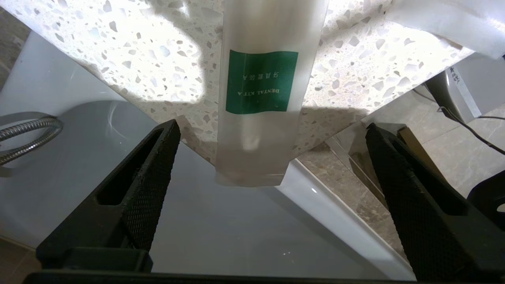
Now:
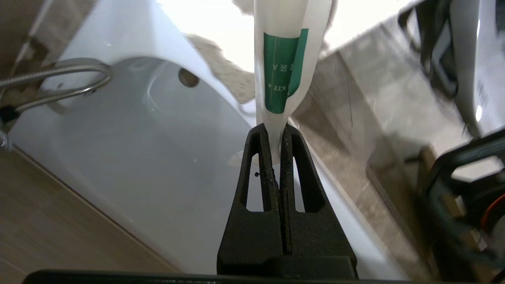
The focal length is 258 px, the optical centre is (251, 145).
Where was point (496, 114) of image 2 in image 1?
[466, 91]
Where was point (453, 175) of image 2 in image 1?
[495, 208]
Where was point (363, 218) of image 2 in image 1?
[366, 224]
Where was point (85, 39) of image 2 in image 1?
[19, 91]
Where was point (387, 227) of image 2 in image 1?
[390, 227]
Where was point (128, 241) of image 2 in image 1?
out of view
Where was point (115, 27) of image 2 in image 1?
[54, 73]
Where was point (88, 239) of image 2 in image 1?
out of view
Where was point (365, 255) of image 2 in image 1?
[372, 258]
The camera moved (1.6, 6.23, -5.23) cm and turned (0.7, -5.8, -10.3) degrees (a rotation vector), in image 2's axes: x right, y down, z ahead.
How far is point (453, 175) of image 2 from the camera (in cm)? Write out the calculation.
In image 1: (495, 208)
Lens distortion: small
Without the rotation = (495, 208) rotated by (-0.7, 5.8, 10.3) degrees = (533, 268)
Shift in y = 268 − 175 = 93 px
Pixels from centre = 268 − 145 = 123 px
Depth = (focal length × move down − pixels from centre × move ahead) / shift = (258 × 6.23 − 123 × (-5.23)) / 93 = (1607.34 − (-643.29)) / 93 = 2250.63 / 93 = 24.2 cm
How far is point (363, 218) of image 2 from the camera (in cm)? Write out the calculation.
In image 1: (366, 224)
Lens distortion: small
Without the rotation = (366, 224) rotated by (-0.7, 5.8, 10.3) degrees = (382, 254)
Shift in y = 254 − 218 = 36 px
Pixels from centre = 254 − 145 = 109 px
Depth = (focal length × move down − pixels from centre × move ahead) / shift = (258 × 6.23 − 109 × (-5.23)) / 36 = (1607.34 − (-570.07)) / 36 = 2177.41 / 36 = 60.5 cm
